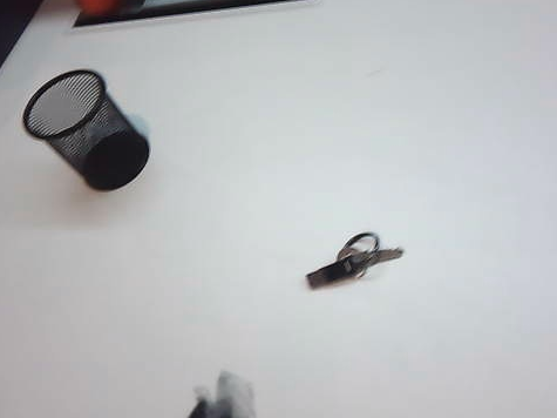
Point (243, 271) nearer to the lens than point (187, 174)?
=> Yep
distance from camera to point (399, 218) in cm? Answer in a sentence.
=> Point (399, 218) has a depth from the camera of 45.2 cm.
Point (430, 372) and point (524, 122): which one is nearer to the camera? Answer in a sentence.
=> Weighing point (430, 372) against point (524, 122) for camera distance, the nearer is point (430, 372).
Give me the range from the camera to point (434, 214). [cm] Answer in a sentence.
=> Point (434, 214) has a depth from the camera of 44.6 cm.
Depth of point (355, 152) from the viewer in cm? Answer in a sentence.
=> The scene depth at point (355, 152) is 50.4 cm.
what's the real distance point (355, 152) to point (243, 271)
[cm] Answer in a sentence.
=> Going straight from point (355, 152) to point (243, 271) covers 15.5 cm.
